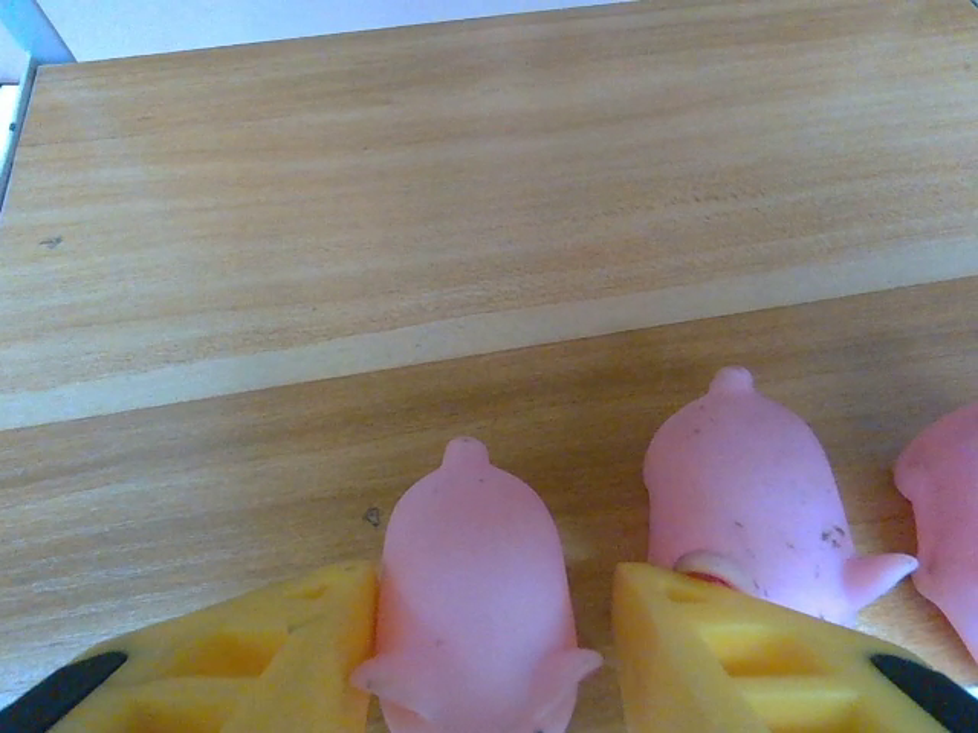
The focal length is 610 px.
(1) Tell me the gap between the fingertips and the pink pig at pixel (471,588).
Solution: approx 0.016 metres
